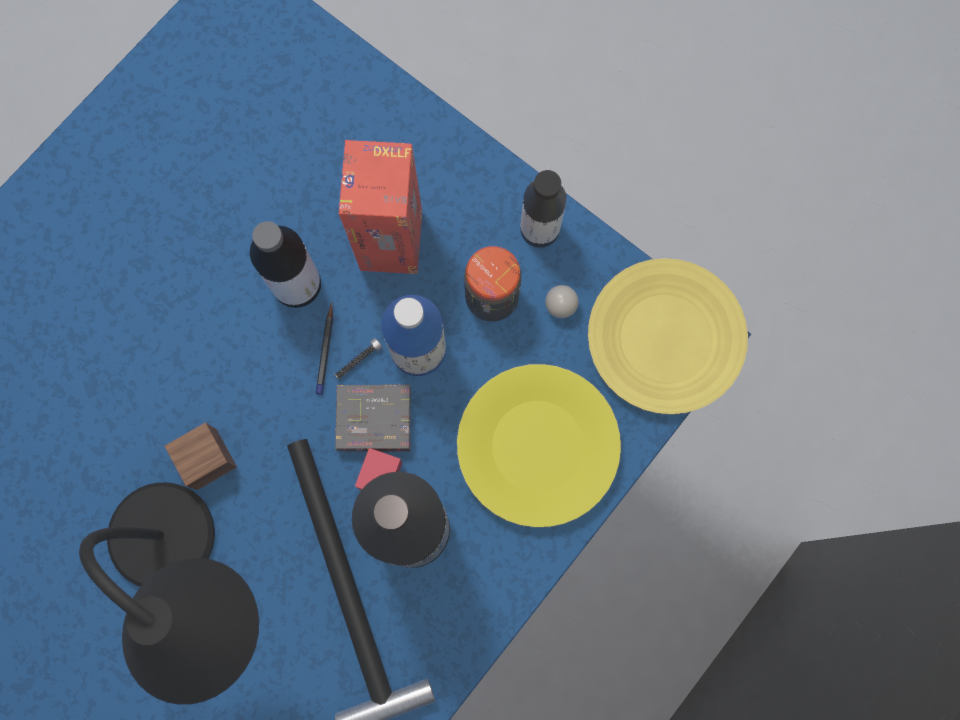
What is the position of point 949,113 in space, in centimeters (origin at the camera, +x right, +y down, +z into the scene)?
(97.8, -51.3, 224.2)

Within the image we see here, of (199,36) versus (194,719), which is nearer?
(194,719)

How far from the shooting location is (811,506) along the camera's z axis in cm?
207.6

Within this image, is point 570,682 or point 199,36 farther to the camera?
point 570,682

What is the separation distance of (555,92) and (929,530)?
1.207 meters

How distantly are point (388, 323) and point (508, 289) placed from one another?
0.471 feet

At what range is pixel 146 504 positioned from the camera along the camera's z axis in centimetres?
124.6

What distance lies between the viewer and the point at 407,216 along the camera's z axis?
113.1 cm

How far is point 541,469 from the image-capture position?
4.163 ft

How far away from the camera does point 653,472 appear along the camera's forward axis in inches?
82.27

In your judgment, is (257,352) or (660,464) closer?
(257,352)

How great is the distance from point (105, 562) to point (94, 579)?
0.383m

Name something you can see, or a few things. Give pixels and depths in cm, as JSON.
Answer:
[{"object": "box", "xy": [381, 205], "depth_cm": 111.9}, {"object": "pencil", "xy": [324, 351], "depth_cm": 129.3}]

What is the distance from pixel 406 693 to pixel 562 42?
59.85 inches

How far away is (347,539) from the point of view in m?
1.256

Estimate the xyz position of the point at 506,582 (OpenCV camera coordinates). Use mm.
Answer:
(31, 257, 1246)

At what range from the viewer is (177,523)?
1242 mm

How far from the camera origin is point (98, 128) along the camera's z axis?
4.464ft
